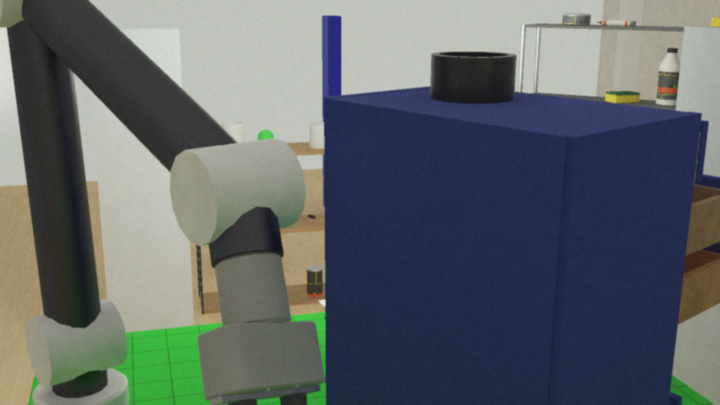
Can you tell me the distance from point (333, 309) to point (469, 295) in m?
0.22

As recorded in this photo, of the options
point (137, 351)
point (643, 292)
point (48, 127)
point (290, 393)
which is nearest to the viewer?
point (290, 393)

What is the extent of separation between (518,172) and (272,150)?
233mm

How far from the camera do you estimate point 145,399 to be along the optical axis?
1081mm

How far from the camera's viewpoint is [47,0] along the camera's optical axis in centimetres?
88.4

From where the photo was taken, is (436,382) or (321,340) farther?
(321,340)

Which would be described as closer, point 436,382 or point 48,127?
point 436,382

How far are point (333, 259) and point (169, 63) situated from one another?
1.87m

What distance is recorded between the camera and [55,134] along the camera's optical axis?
0.95m

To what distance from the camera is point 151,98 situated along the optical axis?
31.42 inches

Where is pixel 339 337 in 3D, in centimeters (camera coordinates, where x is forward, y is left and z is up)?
(93.6, 2.4, -15.8)

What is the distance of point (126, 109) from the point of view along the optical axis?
80.9 centimetres

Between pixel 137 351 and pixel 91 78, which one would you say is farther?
pixel 137 351

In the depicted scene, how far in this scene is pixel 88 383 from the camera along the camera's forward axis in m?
1.01

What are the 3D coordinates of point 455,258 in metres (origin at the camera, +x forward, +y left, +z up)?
(0.772, -0.092, -0.054)

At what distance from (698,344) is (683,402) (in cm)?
43.0

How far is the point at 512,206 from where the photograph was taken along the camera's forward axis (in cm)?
70.8

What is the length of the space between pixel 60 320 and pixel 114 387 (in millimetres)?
119

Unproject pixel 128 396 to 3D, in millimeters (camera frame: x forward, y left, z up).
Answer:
(1059, 306, -256)

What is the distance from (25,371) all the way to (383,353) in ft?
7.16

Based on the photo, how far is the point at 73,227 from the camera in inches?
38.36

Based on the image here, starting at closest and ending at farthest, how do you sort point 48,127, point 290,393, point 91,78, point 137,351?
point 290,393, point 91,78, point 48,127, point 137,351

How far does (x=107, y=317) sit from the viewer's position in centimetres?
102.0
